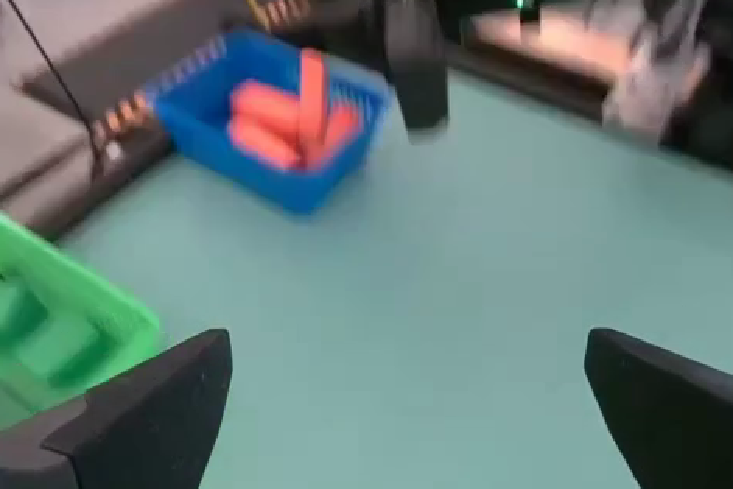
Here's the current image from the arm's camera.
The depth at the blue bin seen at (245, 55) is 430 millimeters.
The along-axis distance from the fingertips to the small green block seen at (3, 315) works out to 170 millimeters.
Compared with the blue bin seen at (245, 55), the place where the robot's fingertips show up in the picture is lower.
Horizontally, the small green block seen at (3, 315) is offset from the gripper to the left.
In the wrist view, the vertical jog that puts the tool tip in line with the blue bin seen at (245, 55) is 80 millimeters up.
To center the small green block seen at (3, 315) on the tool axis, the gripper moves 222 millimeters to the left and 71 millimeters down.
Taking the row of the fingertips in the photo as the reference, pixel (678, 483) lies below it.
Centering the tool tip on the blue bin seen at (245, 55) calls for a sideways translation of 112 millimeters to the left.
